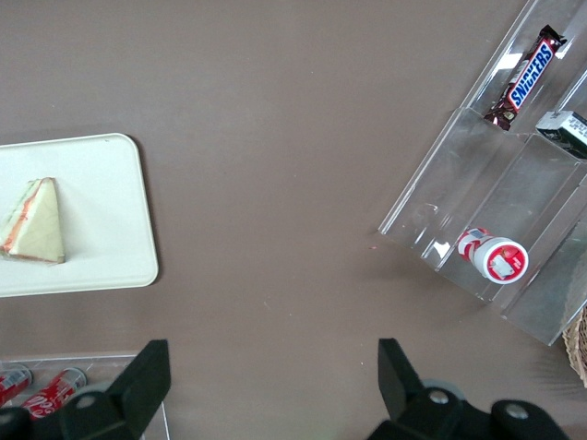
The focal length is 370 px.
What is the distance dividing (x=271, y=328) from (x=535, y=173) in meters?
0.49

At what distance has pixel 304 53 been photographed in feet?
1.81

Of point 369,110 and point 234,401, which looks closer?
point 369,110

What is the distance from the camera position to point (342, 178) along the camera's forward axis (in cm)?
58.3

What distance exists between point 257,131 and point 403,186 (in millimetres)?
248

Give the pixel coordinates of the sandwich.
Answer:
[35, 224]

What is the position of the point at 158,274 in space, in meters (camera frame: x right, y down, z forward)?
(-0.232, 0.094, 0.635)

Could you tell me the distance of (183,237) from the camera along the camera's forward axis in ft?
2.03

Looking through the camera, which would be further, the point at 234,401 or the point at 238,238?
the point at 234,401

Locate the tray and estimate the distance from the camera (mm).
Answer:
(100, 210), 619 mm

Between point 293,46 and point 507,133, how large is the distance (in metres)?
0.34

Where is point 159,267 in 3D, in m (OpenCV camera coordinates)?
(-0.229, 0.081, 0.632)

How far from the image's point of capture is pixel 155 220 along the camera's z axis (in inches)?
24.31

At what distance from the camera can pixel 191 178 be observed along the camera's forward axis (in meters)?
0.60

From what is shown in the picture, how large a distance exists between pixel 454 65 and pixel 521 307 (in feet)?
1.29

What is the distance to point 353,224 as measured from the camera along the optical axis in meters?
0.59

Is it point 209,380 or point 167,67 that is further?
point 209,380

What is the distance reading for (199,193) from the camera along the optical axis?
0.60 m

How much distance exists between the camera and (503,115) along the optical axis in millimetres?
493
